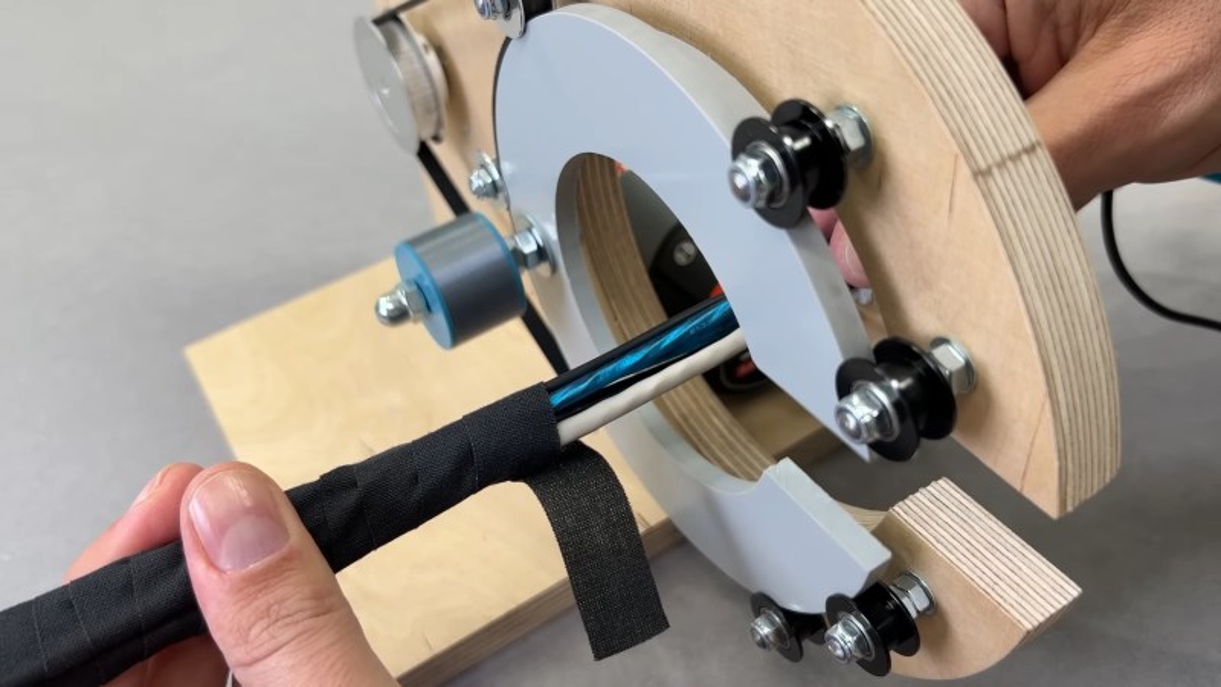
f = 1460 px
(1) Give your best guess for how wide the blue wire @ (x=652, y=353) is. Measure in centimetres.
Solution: About 0.6 centimetres.
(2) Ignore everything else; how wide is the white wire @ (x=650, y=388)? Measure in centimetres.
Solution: 0.5 centimetres, roughly.
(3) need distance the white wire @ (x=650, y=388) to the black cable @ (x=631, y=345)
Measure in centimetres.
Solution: Just about 1.2 centimetres.
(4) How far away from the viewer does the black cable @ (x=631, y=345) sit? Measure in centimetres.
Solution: It's about 36.1 centimetres away.
